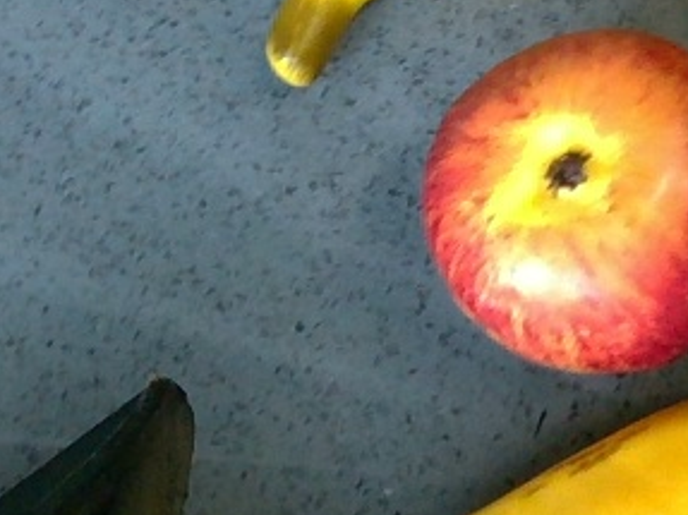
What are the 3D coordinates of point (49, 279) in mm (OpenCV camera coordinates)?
(-83, 6, 289)

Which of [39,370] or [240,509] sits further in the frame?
[39,370]

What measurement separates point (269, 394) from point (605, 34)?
12.7 centimetres

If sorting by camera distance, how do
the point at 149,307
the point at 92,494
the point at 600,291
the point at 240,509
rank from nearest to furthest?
the point at 92,494 → the point at 600,291 → the point at 240,509 → the point at 149,307

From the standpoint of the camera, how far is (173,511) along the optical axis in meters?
0.101

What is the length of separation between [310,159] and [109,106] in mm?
71

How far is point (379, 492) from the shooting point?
23.5 cm

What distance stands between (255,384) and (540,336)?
0.100m

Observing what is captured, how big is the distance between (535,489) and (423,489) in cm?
5.3

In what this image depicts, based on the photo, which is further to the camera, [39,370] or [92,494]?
[39,370]

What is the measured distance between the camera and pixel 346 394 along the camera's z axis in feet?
0.801

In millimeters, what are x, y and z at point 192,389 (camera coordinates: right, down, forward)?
(-39, 34, 262)

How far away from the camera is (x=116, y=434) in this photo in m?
0.092

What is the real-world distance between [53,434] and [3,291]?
0.155 ft

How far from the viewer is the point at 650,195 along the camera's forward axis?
160 millimetres

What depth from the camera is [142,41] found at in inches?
11.74

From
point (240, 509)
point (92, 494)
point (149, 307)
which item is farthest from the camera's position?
point (149, 307)

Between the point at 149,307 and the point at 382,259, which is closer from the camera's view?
the point at 382,259

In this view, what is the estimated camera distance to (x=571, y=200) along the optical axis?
0.166 meters

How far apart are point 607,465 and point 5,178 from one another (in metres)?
0.207

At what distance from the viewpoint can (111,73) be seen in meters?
0.300

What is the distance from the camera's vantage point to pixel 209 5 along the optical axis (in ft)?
0.958

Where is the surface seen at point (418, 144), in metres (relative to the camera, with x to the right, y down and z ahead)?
(0.020, -0.030, 0.253)
